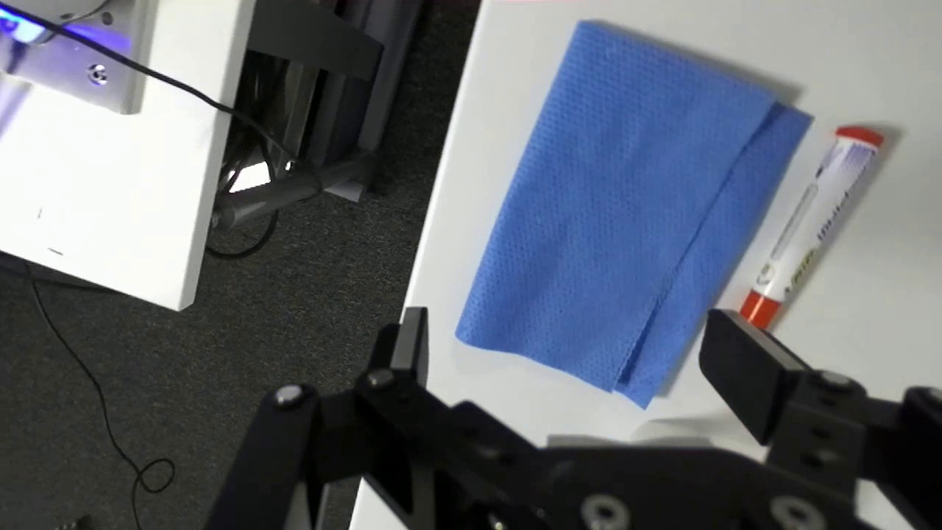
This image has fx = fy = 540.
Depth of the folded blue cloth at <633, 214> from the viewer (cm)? About 30.6 cm.
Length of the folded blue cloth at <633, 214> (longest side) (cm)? About 19.1 cm.
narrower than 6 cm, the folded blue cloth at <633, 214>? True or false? False.
